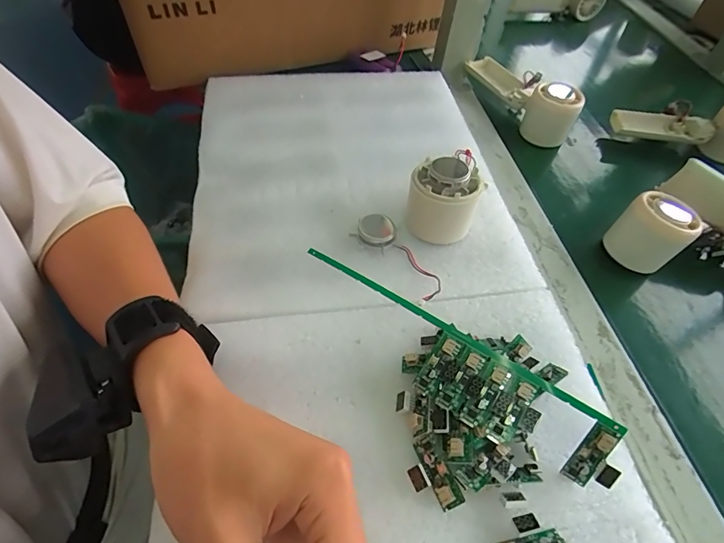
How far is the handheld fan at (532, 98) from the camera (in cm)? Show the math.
Endpoints: (464, 66), (581, 111)
Actual size: about 15.2 cm
Size in pixels = sqrt((581 - 464)^2 + (111 - 66)^2) = 125 px
Focal length: about 410 px
Depth = focal length * actual size / size in pixels = 410 * 15.2 / 125 = 49.9 cm
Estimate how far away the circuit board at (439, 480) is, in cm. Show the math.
Endpoints: (420, 443), (455, 507)
Actual size: about 4.0 cm
Size in pixels = sqrt((455 - 420)^2 + (507 - 443)^2) = 73 px
Depth = focal length * actual size / size in pixels = 410 * 4.0 / 73 = 22.5 cm
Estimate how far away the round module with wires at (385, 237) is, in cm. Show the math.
Endpoints: (362, 217), (438, 294)
Actual size: about 8.4 cm
Size in pixels = sqrt((438 - 362)^2 + (294 - 217)^2) = 108 px
Depth = focal length * actual size / size in pixels = 410 * 8.4 / 108 = 31.9 cm
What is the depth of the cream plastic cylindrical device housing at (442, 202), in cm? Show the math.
Endpoints: (446, 155), (446, 244)
Actual size: about 7.0 cm
Size in pixels = 244 - 155 = 89 px
Depth = focal length * actual size / size in pixels = 410 * 7.0 / 89 = 32.2 cm
